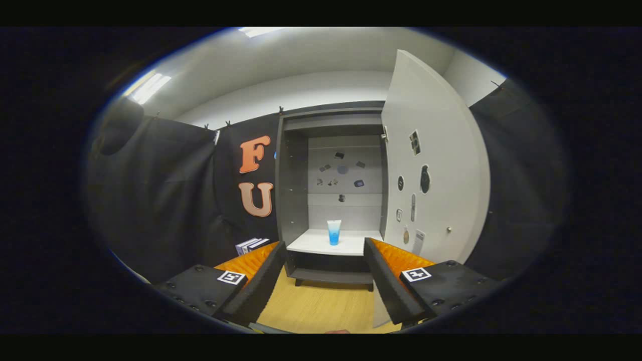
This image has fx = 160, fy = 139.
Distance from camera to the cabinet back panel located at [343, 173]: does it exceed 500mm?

Yes.

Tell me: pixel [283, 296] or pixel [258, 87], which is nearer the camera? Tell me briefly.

That would be pixel [283, 296].

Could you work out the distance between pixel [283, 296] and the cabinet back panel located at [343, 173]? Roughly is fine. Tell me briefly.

~800mm

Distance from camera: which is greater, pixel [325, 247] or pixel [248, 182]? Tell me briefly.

Pixel [248, 182].

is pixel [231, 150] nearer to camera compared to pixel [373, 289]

No.

